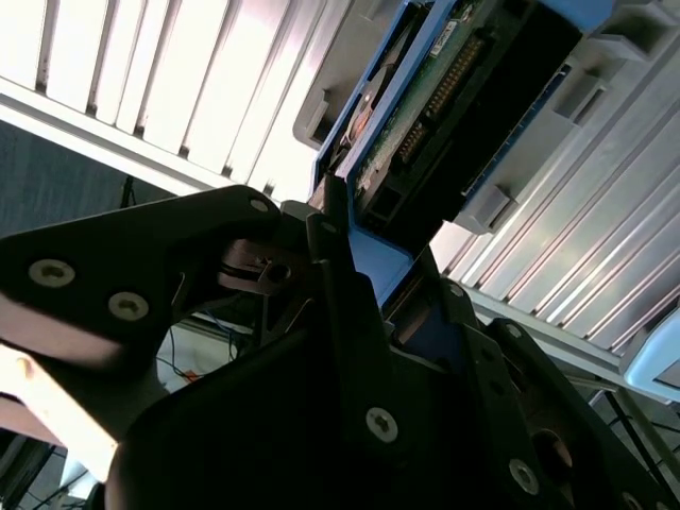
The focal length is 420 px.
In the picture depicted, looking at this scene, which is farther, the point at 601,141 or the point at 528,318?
the point at 528,318

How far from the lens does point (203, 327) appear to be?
133.0 centimetres

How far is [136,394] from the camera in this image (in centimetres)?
6.6

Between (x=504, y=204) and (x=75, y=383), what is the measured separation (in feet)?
1.166

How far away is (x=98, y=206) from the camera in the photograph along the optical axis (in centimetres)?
128.9

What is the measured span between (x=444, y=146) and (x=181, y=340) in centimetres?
140.0

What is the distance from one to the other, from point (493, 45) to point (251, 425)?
4.14 inches

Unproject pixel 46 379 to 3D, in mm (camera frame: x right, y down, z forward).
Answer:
(-45, 19, 63)

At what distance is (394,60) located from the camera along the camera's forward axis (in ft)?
0.638

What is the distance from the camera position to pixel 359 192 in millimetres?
142

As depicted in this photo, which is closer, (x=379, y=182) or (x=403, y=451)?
(x=403, y=451)

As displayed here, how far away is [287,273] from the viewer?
0.110m

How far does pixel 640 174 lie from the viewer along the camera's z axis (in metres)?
0.381

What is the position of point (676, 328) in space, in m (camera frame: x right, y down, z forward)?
(0.342, 0.077, 0.422)

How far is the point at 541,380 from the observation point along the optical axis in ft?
0.350

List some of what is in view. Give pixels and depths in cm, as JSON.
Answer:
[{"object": "disk", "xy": [445, 96], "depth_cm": 11.5}]

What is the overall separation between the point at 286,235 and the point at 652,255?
46.1cm

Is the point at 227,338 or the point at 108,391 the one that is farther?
the point at 227,338
